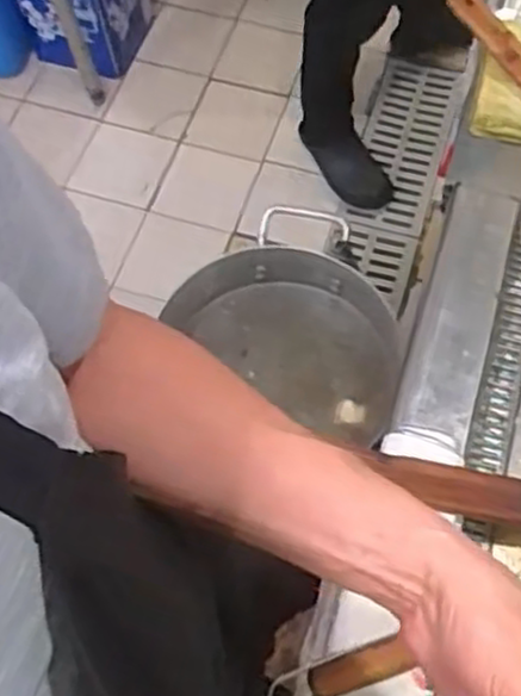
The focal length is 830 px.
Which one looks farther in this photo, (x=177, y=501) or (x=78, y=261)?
(x=177, y=501)

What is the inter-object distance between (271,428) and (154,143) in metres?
1.521

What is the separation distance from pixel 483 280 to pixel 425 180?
3.252ft

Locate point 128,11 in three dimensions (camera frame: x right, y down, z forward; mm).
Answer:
(-302, -777, 1879)

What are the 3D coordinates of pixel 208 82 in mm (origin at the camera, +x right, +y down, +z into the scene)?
(-122, -632, 1940)

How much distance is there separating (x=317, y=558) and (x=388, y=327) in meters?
0.639

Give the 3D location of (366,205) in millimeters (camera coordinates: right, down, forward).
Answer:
(240, -321, 1829)

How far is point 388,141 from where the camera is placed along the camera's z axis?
72.66 inches

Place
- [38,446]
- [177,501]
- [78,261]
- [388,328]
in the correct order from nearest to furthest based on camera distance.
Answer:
1. [38,446]
2. [78,261]
3. [177,501]
4. [388,328]

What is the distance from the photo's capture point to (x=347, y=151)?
6.017ft

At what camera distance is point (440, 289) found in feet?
2.849

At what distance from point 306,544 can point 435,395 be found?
0.391 meters

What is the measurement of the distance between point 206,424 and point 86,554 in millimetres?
141

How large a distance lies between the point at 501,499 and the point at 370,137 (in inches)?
49.62

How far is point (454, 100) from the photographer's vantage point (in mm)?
1812

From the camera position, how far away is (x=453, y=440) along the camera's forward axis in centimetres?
78.3

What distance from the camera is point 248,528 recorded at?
48.0 cm

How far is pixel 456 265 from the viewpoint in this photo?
877 mm

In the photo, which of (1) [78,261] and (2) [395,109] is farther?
(2) [395,109]

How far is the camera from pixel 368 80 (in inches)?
76.49

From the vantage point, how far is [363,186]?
1.836 m

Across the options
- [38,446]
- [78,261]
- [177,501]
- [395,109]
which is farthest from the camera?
[395,109]

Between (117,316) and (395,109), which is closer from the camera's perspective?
(117,316)
